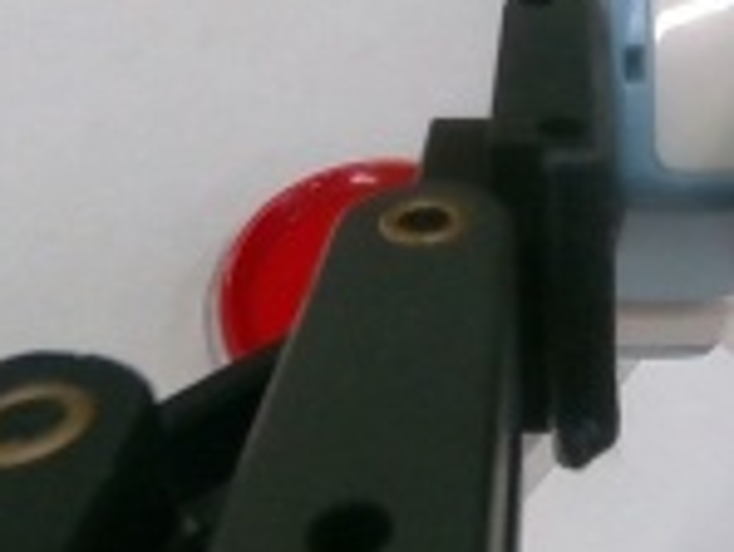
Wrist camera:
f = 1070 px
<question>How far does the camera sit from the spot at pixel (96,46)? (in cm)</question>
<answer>about 30.8 centimetres</answer>
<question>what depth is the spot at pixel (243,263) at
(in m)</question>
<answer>about 0.246 metres</answer>
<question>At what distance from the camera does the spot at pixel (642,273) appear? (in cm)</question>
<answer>about 10.7 centimetres</answer>
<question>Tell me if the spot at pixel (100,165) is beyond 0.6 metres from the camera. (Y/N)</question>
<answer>N</answer>
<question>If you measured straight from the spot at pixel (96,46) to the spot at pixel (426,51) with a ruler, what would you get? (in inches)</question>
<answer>about 3.5 inches</answer>
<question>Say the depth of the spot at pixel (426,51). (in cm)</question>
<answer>about 31.0 centimetres</answer>
